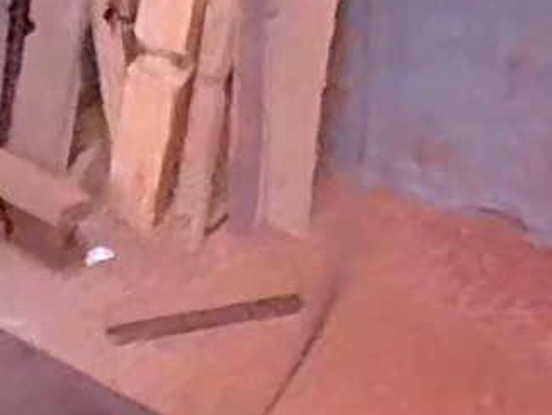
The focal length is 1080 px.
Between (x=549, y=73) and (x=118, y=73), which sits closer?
(x=549, y=73)

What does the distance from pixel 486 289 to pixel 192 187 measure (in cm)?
52.4

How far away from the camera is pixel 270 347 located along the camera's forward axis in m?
1.710

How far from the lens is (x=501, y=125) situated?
179.3cm

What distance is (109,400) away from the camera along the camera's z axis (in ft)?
2.293

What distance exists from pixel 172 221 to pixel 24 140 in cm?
35.1

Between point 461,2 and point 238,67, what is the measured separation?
37.6cm

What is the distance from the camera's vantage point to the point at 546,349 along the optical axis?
1.714 metres

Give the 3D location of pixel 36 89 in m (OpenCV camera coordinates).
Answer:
(-0.442, -0.218, 1.997)

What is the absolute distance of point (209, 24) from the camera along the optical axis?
5.732 feet

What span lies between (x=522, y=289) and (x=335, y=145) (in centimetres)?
38.8

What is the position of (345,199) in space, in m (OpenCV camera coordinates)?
(0.118, -0.013, 1.835)

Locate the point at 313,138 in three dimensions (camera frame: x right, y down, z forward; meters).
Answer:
(0.062, -0.114, 1.794)

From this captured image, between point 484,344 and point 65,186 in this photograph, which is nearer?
point 484,344

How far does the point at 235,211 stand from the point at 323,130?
0.219 m

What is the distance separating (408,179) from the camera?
1938mm

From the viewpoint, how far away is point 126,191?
1.877 m

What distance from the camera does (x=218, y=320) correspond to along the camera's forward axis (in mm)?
1750

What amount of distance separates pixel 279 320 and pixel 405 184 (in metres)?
0.389

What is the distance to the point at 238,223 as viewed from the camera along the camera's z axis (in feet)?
6.170
